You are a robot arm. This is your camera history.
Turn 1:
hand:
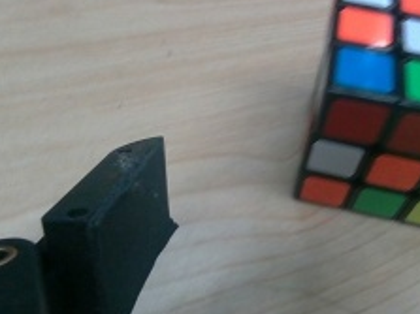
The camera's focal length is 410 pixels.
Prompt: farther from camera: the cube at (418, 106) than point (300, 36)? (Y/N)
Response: N.

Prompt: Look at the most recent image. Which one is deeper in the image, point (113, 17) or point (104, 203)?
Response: Point (113, 17).

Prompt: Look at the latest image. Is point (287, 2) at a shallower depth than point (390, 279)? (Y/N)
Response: N.

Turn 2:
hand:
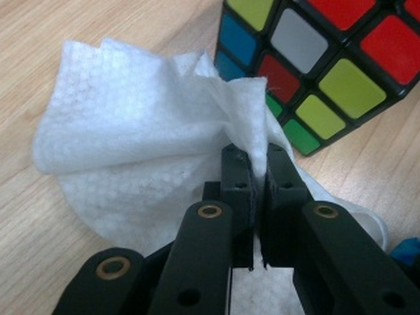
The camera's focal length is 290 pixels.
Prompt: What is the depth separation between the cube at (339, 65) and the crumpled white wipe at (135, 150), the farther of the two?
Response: Approximately 1.4 inches.

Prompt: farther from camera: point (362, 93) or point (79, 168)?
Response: Point (79, 168).

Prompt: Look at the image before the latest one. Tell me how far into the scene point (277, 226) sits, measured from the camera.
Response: Approximately 5.5 inches.

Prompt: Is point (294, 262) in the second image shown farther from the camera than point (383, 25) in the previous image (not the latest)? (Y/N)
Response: N.

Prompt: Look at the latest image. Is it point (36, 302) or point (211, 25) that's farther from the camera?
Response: Point (211, 25).

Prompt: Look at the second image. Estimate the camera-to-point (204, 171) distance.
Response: Approximately 3.8 inches.

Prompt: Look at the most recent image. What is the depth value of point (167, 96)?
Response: Approximately 4.0 inches.

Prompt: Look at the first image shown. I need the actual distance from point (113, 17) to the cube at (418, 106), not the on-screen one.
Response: Approximately 6.1 inches.

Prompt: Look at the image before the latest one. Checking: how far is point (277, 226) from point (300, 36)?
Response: Approximately 4.0 inches.

